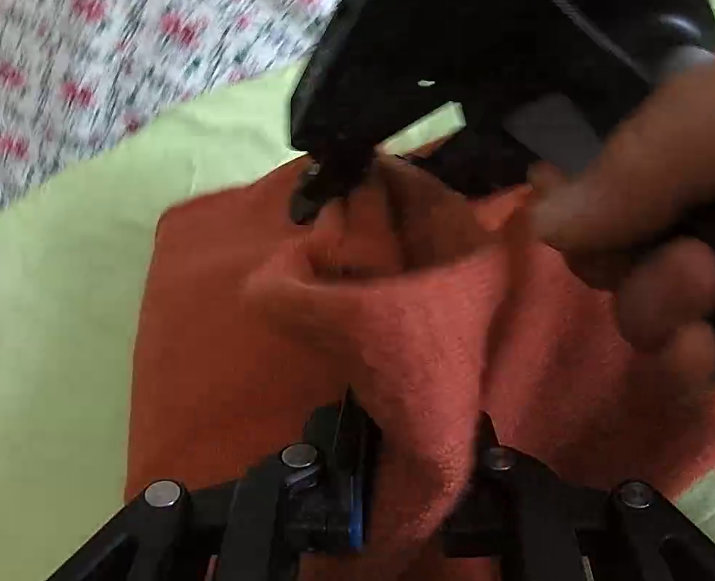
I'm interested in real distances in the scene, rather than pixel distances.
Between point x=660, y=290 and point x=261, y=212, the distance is 22.7cm.
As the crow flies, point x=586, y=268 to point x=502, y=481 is 4.8cm.
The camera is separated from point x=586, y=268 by 8.9cm.
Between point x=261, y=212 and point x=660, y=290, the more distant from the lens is point x=261, y=212.
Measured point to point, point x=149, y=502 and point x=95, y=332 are 30.9cm apart.
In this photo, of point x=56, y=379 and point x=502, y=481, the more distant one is point x=56, y=379.
